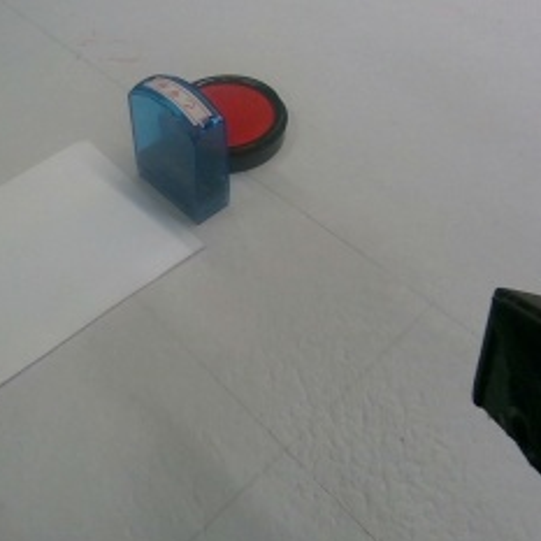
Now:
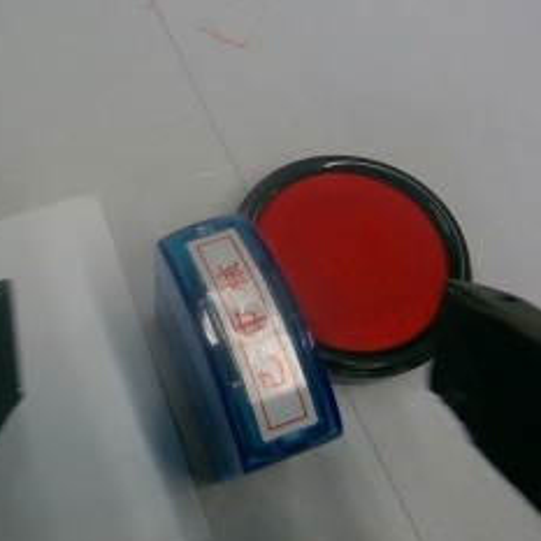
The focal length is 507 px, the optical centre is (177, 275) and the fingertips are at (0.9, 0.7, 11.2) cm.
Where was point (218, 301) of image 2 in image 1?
[161, 91]
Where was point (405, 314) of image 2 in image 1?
[258, 125]
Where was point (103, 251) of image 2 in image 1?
[100, 159]
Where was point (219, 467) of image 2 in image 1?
[194, 214]
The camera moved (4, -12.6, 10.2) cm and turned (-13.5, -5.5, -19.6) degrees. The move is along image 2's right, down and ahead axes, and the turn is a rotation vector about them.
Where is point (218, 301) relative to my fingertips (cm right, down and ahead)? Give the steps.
In image 1: (161, 91)
Lens distortion: small
With the camera's turn undone = (161, 91) rotated by (13.5, 5.5, 19.6) degrees = (303, -45)
Shift in y = -45 − 301 = -346 px
Pixels from centre = -45 − 275 = -320 px
Depth = (focal length × move down − pixels from centre × move ahead) ÷ shift = (507 × (-12.6) − (-320) × 10.2) ÷ (-346) = (-6388.2 − (-3264)) ÷ (-346) = -3124.2 ÷ (-346) = 9.0 cm
Right of the camera = (x − centre x) × depth ÷ focal length = (218 − 177) × 9.0 ÷ 507 = 0.7 cm
Down from the camera = (y − centre y) × depth ÷ focal length = (301 − 275) × 9.0 ÷ 507 = 0.5 cm
From the fingertips = (right, down, depth) − fingertips = (0.7, 0.5, 9.0) − (0.9, 0.7, 11.2) = (-0.2, -0.2, -2.2) cm
Between the fingers? yes
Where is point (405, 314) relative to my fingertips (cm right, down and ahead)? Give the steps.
In image 1: (258, 125)
Lens distortion: small
With the camera's turn undone = (258, 125) rotated by (13.5, 5.5, 19.6) degrees = (393, 30)
Shift in y = 30 − 314 = -284 px
Pixels from centre = 30 − 275 = -245 px
Depth = (focal length × move down − pixels from centre × move ahead) ÷ shift = (507 × (-12.6) − (-245) × 10.2) ÷ (-284) = (-6388.2 − (-2499)) ÷ (-284) = -3889.2 ÷ (-284) = 13.7 cm
Right of the camera = (x − centre x) × depth ÷ focal length = (405 − 177) × 13.7 ÷ 507 = 6.2 cm
Down from the camera = (y − centre y) × depth ÷ focal length = (314 − 275) × 13.7 ÷ 507 = 1.1 cm
From the fingertips = (right, down, depth) − fingertips = (6.2, 1.1, 13.7) − (0.9, 0.7, 11.2) = (5.3, 0.4, 2.5) cm
Between the fingers? no
